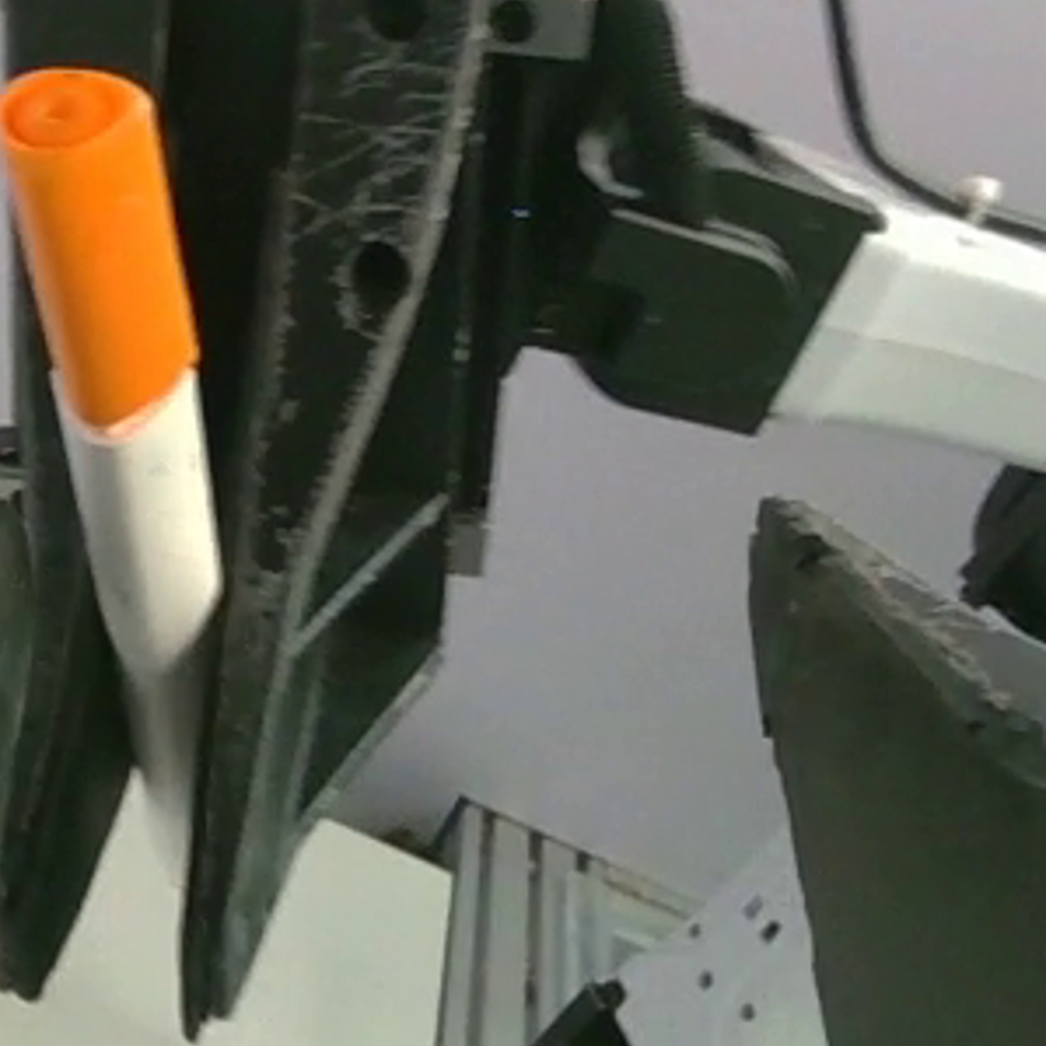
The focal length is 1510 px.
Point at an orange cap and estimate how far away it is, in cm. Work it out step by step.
Location: (85, 180)
Endpoints: (27, 259), (175, 230)
Apparent size = sqrt((175 - 27)^2 + (259 - 230)^2) = 151 px
Actual size ≈ 1.2 cm
Distance from the camera = focal length * actual size / apparent size = 1510 * 1.2 / 151 = 12.0 cm
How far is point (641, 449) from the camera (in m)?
0.791
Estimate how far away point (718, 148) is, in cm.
32.8
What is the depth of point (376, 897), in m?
0.765
